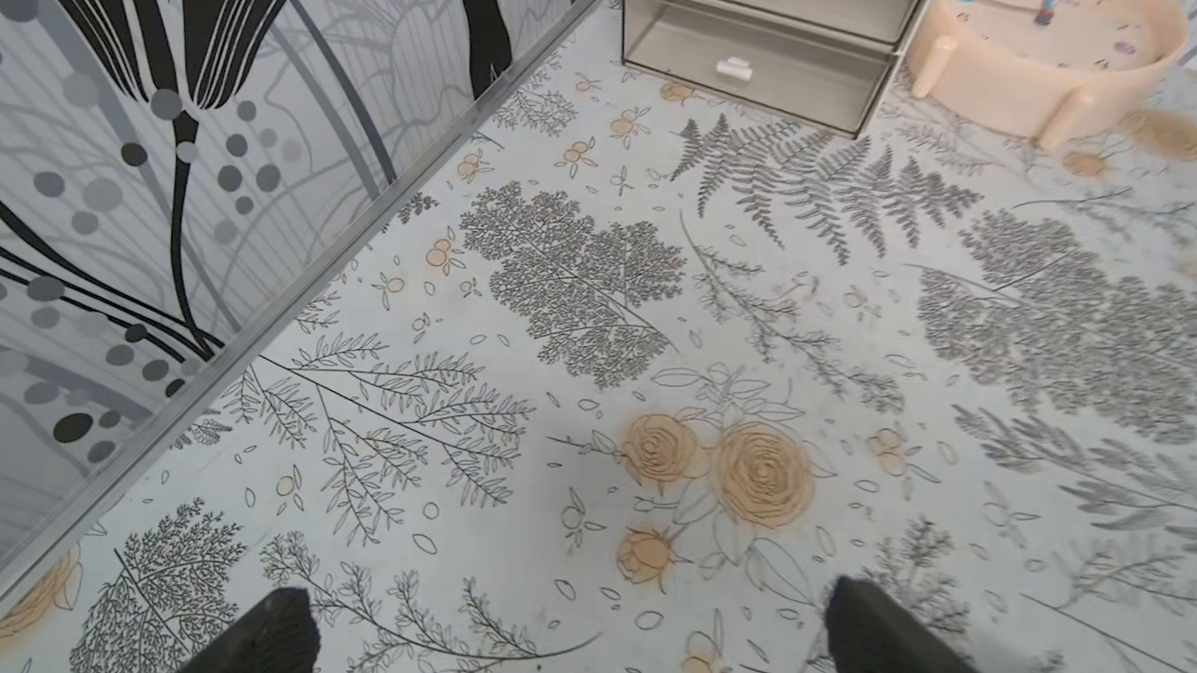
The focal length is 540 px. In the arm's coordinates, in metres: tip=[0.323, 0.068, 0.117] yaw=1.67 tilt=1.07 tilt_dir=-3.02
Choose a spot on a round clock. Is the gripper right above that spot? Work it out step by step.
Round clock: at (1050, 37)
Spot straight below the gripper: (578, 652)
Offset right in the picture: about 0.271 m
Offset up in the picture: about 0.271 m
Picture right, in the arm's axes = (cos(yaw), sin(yaw)) = (cos(1.67), sin(1.67)) = (-0.099, 0.995)
Picture up, in the arm's axes = (-sin(yaw), cos(yaw)) = (-0.995, -0.099)
Move = offset right * picture right + offset up * picture up = 0.271 * (-0.099, 0.995) + 0.271 * (-0.995, -0.099) = (-0.296, 0.243) m
Goal = tip + move = (0.323, 0.068) + (-0.296, 0.243) = (0.027, 0.311) m
Length of the move = sqrt((-0.296)^2 + 0.243^2) = 0.383 m
Lined up (within 0.02 m)? 0.383 >= 0.02, so no
